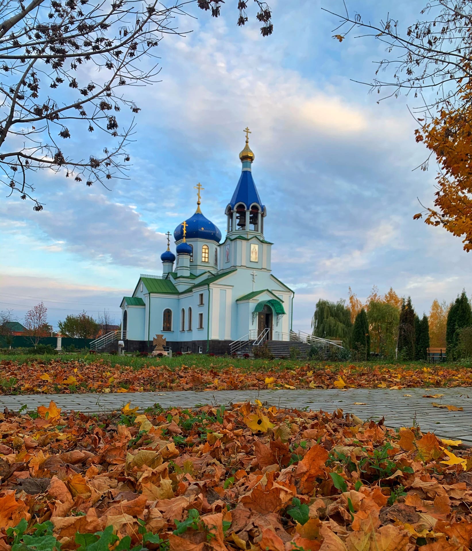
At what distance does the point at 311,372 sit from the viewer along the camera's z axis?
1063 cm

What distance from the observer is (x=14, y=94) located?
5984 millimetres

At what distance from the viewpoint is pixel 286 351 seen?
30.7m

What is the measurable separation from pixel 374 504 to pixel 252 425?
5.21 feet

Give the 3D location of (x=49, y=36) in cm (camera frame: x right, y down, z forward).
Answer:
(-226, -291, 570)

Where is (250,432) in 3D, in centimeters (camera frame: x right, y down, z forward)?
(11, 116, 347)

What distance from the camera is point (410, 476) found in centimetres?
234

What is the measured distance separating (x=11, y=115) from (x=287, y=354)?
2568 centimetres

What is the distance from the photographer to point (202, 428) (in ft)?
11.7

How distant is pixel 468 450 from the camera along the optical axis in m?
3.03

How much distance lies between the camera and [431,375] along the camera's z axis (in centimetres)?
1073

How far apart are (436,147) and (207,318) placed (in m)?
30.3

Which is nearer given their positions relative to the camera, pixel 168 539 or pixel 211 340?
pixel 168 539

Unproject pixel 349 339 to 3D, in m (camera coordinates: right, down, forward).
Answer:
(8.98, 5.09, 37.16)

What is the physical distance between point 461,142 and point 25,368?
402 inches

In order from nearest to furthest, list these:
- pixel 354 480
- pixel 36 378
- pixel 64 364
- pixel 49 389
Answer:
pixel 354 480 < pixel 49 389 < pixel 36 378 < pixel 64 364

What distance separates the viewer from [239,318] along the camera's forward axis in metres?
35.8

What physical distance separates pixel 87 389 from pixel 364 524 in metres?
6.32

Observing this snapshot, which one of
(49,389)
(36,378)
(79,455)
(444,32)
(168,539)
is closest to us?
(168,539)

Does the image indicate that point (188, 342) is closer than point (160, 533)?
No

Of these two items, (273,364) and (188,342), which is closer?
(273,364)

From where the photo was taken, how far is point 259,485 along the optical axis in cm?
202

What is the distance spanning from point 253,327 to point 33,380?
1066 inches
